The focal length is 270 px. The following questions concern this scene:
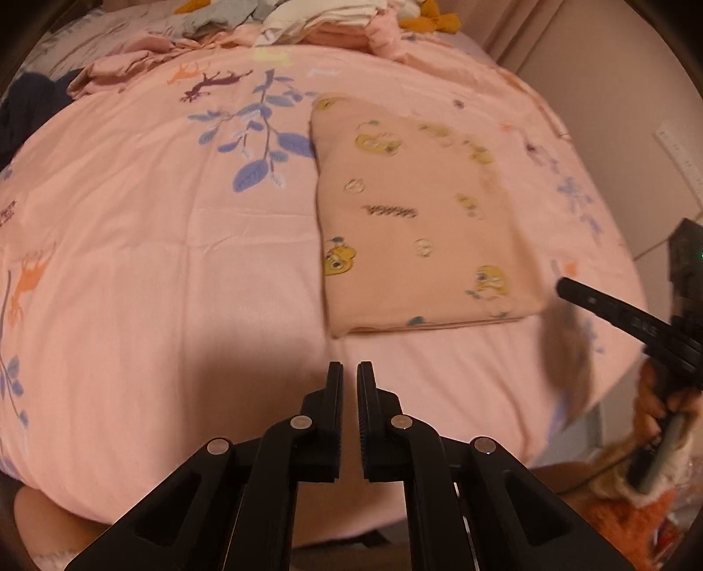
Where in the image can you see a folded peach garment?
(417, 220)

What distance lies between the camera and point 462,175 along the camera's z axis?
223 millimetres

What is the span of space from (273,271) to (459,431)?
158mm

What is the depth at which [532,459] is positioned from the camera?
6.38 inches

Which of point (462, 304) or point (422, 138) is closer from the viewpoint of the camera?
point (462, 304)

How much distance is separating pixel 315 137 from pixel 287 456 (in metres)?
0.241

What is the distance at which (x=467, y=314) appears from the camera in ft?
0.565

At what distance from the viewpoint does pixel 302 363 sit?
0.144 meters

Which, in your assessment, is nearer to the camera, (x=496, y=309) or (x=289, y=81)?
(x=496, y=309)

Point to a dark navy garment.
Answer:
[31,106]

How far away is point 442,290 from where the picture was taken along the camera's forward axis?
171 millimetres

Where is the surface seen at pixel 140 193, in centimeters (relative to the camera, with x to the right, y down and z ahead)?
(-16.9, -8.7, 15.7)

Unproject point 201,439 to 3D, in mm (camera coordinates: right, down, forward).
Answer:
(-78, 73, 115)

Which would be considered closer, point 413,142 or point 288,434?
point 288,434

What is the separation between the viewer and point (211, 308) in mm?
141

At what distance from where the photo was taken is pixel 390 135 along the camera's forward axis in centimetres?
21.4

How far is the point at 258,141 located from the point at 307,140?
4.7 cm

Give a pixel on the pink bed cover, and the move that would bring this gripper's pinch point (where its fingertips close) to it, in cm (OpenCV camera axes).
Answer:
(175,263), offset (-11.0, -5.9, 1.5)

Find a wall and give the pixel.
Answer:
[592, 66]

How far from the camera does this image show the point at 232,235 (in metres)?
0.163

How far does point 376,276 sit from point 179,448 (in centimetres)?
15.2
